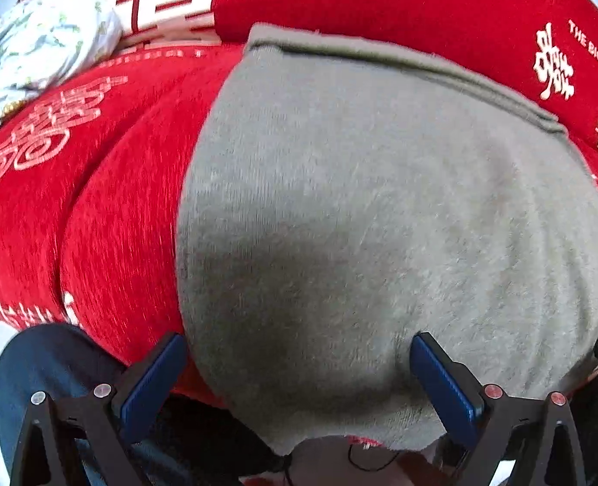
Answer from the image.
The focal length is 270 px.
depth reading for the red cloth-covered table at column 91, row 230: 12 cm
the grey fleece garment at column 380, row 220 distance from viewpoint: 11 cm
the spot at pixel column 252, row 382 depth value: 11 cm
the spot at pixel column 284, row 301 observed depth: 10 cm
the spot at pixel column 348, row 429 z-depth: 10 cm
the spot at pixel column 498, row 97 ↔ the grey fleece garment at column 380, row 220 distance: 25 cm
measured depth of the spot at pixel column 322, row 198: 11 cm
